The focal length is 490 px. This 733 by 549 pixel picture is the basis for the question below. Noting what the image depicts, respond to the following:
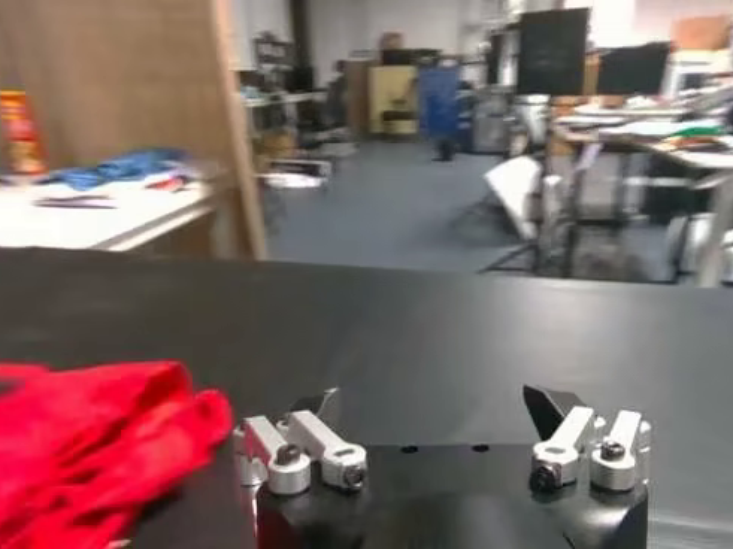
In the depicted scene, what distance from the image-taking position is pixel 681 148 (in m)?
1.493

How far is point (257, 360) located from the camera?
45.8cm

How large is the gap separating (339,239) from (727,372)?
2.953m

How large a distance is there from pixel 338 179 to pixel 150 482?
476.0cm

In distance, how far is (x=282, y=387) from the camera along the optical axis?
41.7cm

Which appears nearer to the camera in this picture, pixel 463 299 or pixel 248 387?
pixel 248 387

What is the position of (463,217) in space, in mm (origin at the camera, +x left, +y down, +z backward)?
(-737, -433, -3680)

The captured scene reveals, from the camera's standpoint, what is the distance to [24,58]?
4.613 ft

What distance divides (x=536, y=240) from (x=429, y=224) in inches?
55.42

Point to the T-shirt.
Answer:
(58,431)

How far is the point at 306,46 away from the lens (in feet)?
21.429

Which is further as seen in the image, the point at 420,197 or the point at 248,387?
the point at 420,197

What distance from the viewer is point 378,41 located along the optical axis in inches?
254.73

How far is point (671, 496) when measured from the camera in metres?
0.291

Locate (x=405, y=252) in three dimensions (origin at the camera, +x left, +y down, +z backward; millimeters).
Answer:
(-246, -133, -3051)

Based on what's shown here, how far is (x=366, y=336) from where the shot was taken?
490 mm

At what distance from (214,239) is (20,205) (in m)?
0.370

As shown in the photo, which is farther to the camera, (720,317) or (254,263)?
(254,263)
